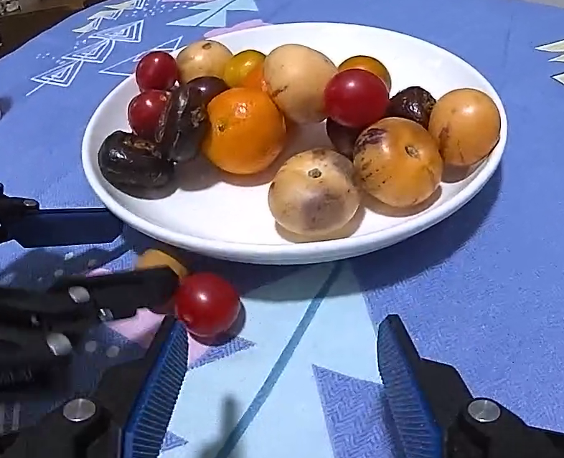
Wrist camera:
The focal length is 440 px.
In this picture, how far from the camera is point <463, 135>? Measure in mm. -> 199 millimetres
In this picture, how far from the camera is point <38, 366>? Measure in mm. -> 108 millimetres
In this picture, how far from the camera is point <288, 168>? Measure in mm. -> 202 millimetres
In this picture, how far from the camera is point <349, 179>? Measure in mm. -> 195 millimetres
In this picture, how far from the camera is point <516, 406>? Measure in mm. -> 146 millimetres
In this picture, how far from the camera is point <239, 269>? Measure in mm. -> 212 millimetres
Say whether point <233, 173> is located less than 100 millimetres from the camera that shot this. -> No
